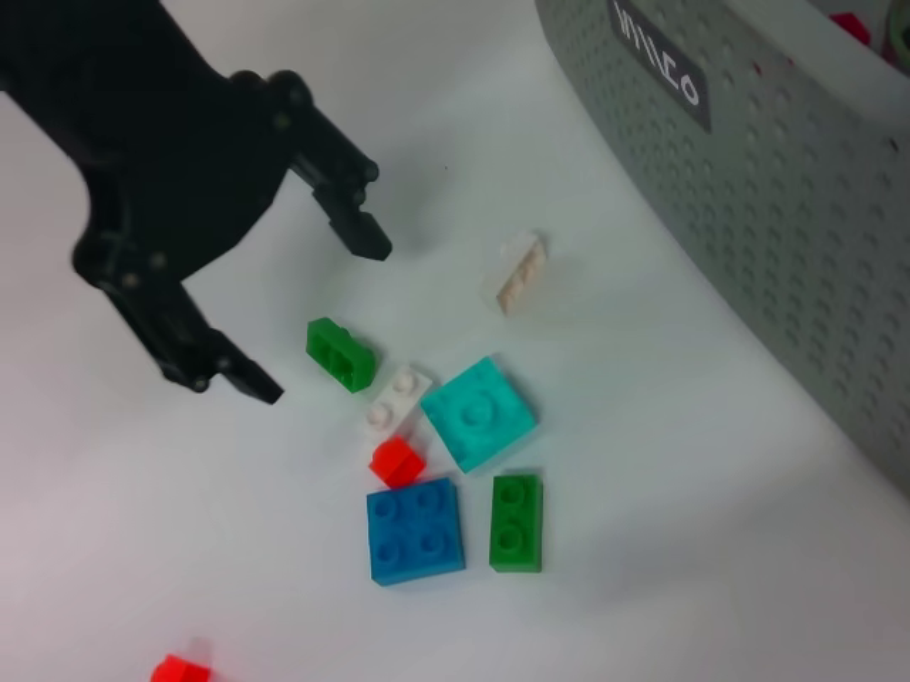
The z-distance from the camera to the green block seen at (343, 354) is 33.5 cm.
The actual length of the green block seen at (343, 354) is close to 3.6 cm.
To grasp the green block seen at (343, 354), the gripper must open about 1.8 cm.
